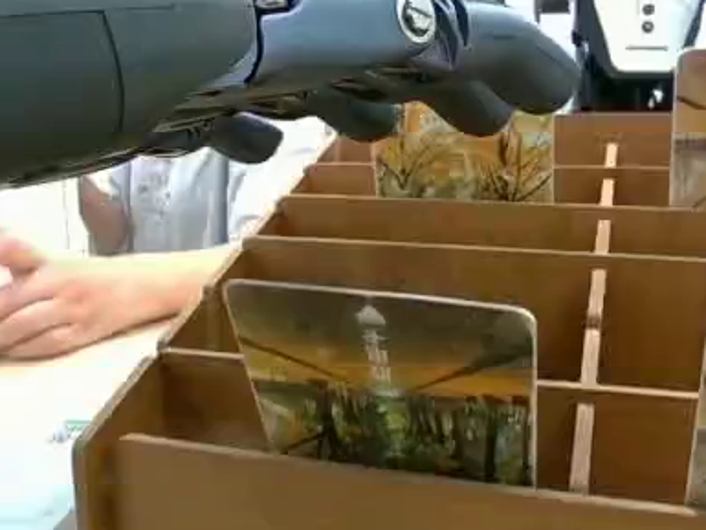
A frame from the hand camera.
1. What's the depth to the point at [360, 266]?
19.7 cm
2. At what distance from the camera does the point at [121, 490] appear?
15.2 cm
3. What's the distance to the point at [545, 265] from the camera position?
18.3 cm
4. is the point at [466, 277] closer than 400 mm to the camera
yes
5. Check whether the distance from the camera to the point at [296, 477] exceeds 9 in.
no
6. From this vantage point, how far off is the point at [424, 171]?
21.7 cm
